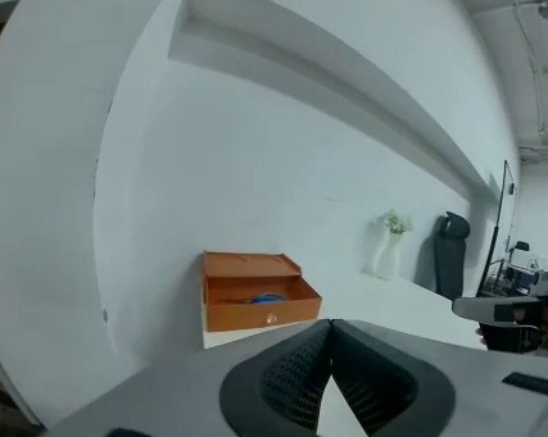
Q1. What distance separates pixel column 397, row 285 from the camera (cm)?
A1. That's 74.1 cm.

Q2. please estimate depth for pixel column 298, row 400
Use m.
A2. Its depth is about 0.071 m.

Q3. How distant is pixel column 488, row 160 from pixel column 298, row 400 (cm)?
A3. It comes to 224.9 cm.

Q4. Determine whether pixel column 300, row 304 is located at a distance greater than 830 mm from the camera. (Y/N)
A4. N.

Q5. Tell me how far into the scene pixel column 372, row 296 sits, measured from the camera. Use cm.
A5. Looks like 61.9 cm.

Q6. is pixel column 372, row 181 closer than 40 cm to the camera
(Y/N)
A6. N.

